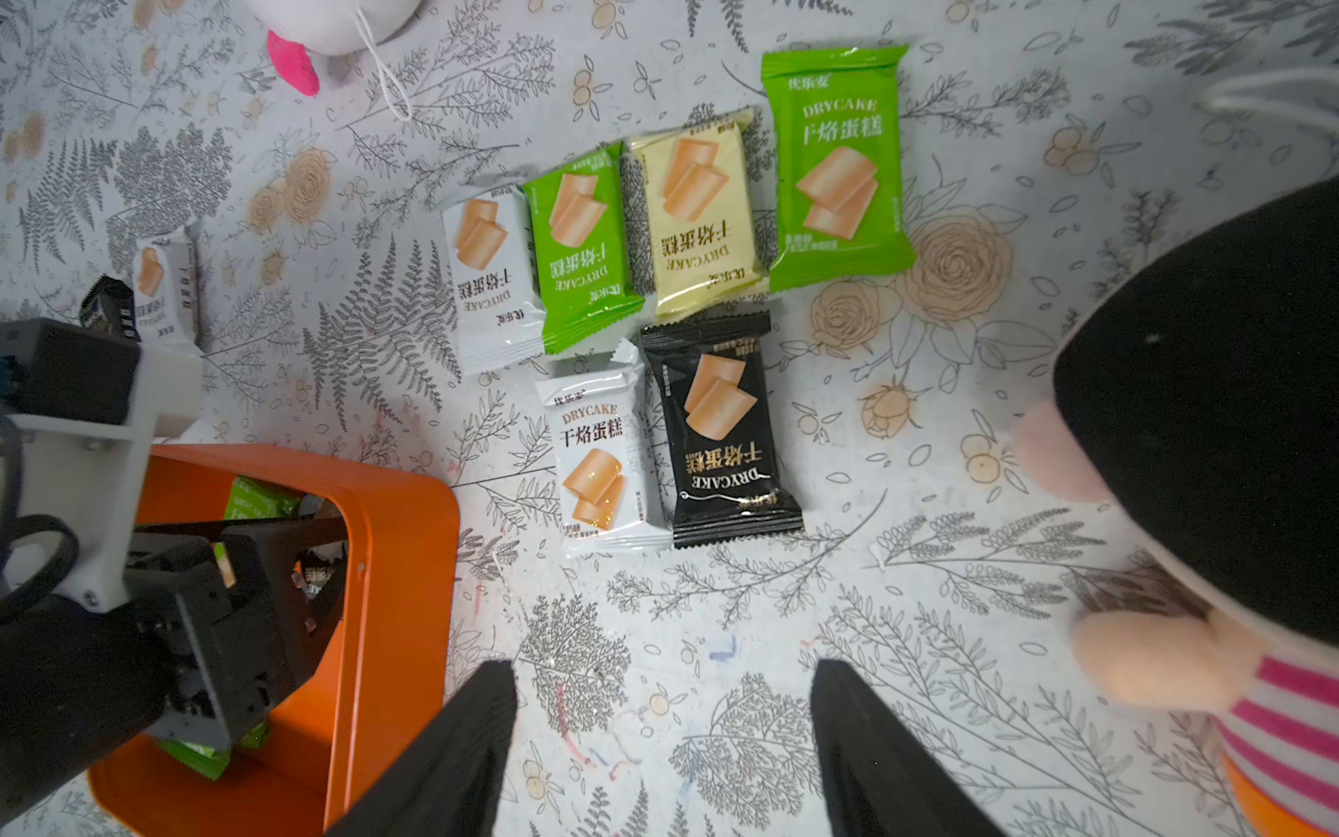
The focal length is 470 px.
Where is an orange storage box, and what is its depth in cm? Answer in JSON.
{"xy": [341, 727], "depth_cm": 19.6}
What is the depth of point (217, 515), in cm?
29.9
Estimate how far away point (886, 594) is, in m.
0.182
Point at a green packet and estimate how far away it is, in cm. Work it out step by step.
Location: (830, 88)
Endpoints: (833, 49), (843, 274)
Size in pixels = √((843 - 833)² + (274 - 49)²) = 225 px
True size ≈ 8.1 cm
Distance = focal length × true size / size in pixels = 470 × 8.1 / 225 = 16.9 cm
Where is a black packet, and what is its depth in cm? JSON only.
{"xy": [732, 501], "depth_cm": 18.9}
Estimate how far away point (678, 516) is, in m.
0.197
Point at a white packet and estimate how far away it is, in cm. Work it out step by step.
Location: (607, 472)
Endpoints: (556, 457), (648, 443)
Size in pixels = √((648 - 556)² + (457 - 443)²) = 93 px
True size ≈ 4.3 cm
Distance = focal length × true size / size in pixels = 470 × 4.3 / 93 = 21.7 cm
